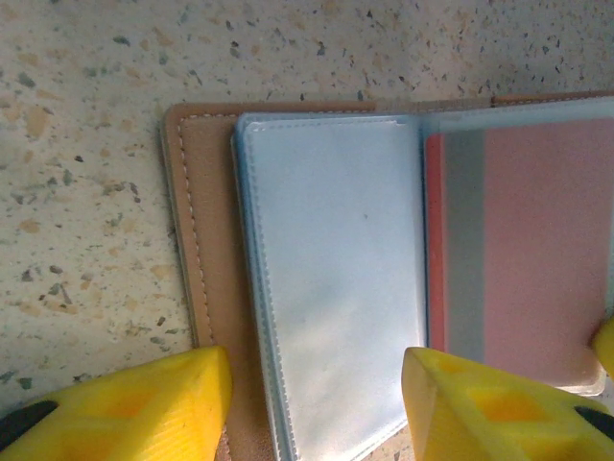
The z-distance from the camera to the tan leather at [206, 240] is 8.5 centimetres.
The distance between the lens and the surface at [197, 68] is 8.4 centimetres.
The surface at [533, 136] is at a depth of 10.9 centimetres.
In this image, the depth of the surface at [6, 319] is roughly 7.1 centimetres.
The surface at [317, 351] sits 9.9 centimetres from the camera.
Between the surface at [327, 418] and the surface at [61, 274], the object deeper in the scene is the surface at [327, 418].
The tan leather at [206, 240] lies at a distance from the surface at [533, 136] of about 9.8 centimetres.
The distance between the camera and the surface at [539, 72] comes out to 15.1 centimetres.
